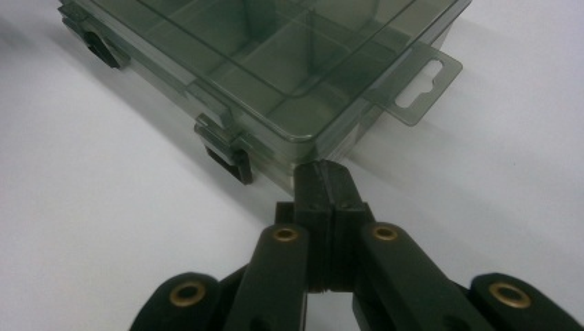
- What's the z-distance of point (68, 116) from the camera? Use cm.
= 16.7
- From where the camera stands, is point (303, 149) or point (218, 213) closer?
= point (303, 149)
- In this picture, how far from the camera is point (98, 113)? Use cm.
= 16.7
- Please tell me the depth of point (404, 197) as seen from the camera. Use cm.
= 13.6
- Depth to point (575, 207), please. Use cm.
= 13.0
- How far do you reckon point (68, 116) is from point (303, 149)? Use cm.
= 15.3
- Checking: how far is point (404, 197) from point (575, 207)? Use cm.
= 7.3
